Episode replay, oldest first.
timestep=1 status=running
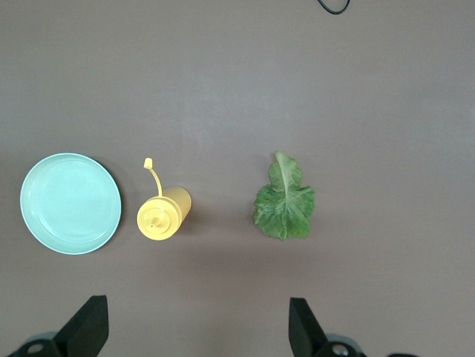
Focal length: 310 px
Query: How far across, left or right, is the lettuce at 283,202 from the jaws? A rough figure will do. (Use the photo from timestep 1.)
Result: 13 centimetres right
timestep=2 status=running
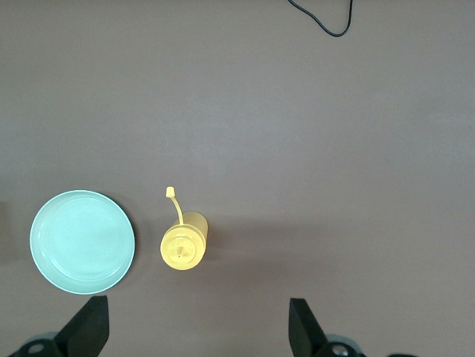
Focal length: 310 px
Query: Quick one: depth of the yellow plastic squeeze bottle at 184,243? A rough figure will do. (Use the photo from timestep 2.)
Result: Approximately 42 centimetres
